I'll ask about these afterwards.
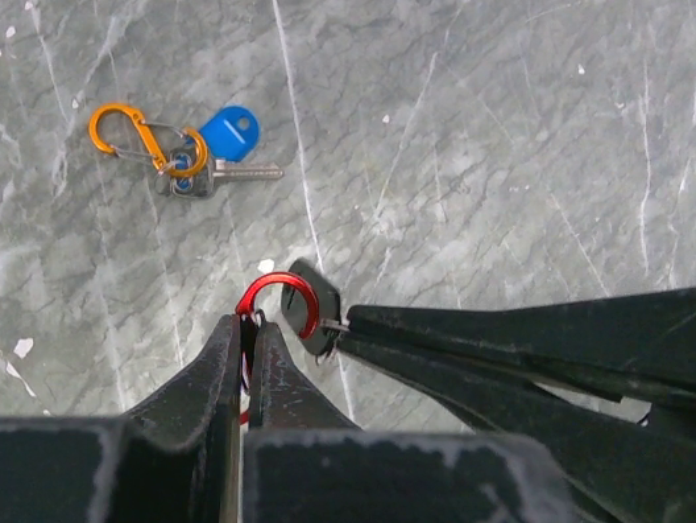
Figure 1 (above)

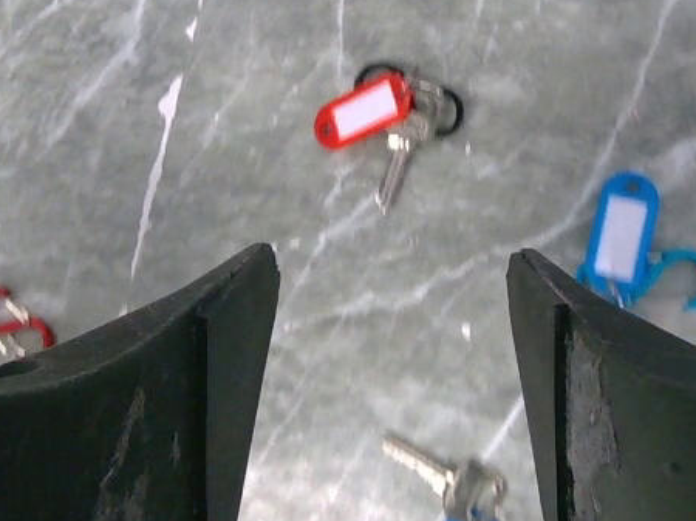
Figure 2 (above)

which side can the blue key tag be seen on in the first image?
left
